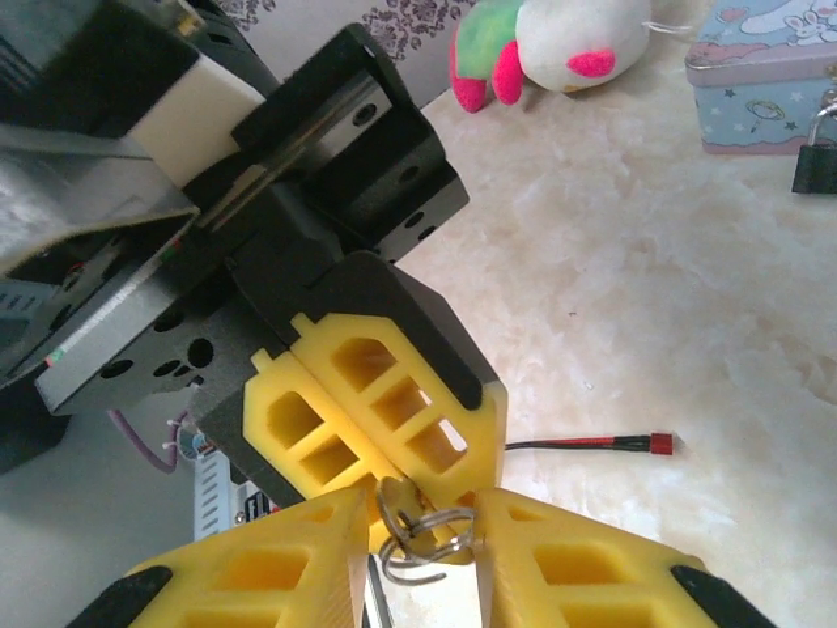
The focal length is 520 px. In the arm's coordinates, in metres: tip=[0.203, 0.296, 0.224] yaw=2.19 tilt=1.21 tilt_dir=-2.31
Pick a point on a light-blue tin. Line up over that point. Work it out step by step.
Light-blue tin: pixel (772, 63)
Where the gripper would land: (422, 514)
Error right in the picture ~ 0.161 m
Error up in the picture ~ 0.267 m
Picture right, in the arm's axes = (cos(yaw), sin(yaw)) = (cos(2.19), sin(2.19)) = (-0.580, 0.814)
Picture up, in the arm's axes = (-sin(yaw), cos(yaw)) = (-0.814, -0.580)
Move = error right * picture right + error up * picture up = 0.161 * (-0.580, 0.814) + 0.267 * (-0.814, -0.580) = (-0.311, -0.024) m
New position = tip + move = (0.203, 0.296) + (-0.311, -0.024) = (-0.108, 0.272) m
Distance to move = sqrt((-0.311)**2 + (-0.024)**2) = 0.312 m
Lined up before the move (within 0.02 m)? 0.312 >= 0.02, so no
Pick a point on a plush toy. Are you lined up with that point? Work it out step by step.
Plush toy: pixel (563, 39)
Where the gripper would land: (422, 514)
Error right in the picture ~ 0.067 m
Error up in the picture ~ 0.418 m
Picture right, in the arm's axes = (cos(yaw), sin(yaw)) = (cos(2.19), sin(2.19)) = (-0.580, 0.814)
Picture up, in the arm's axes = (-sin(yaw), cos(yaw)) = (-0.814, -0.580)
Move = error right * picture right + error up * picture up = 0.067 * (-0.580, 0.814) + 0.418 * (-0.814, -0.580) = (-0.379, -0.188) m
New position = tip + move = (0.203, 0.296) + (-0.379, -0.188) = (-0.176, 0.108) m
Distance to move = sqrt((-0.379)**2 + (-0.188)**2) = 0.423 m
Lined up (within 0.02 m)? 0.423 >= 0.02, so no
